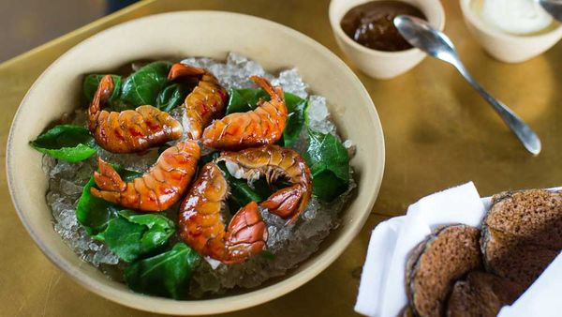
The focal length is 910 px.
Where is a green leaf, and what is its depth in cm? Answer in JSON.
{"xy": [136, 233], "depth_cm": 54.5}
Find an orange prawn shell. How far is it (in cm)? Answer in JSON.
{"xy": [152, 181], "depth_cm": 55.5}
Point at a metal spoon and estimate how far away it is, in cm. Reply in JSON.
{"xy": [452, 58], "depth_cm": 67.3}
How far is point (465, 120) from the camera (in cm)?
67.5
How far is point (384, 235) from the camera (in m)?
0.545
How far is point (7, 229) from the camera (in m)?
0.612
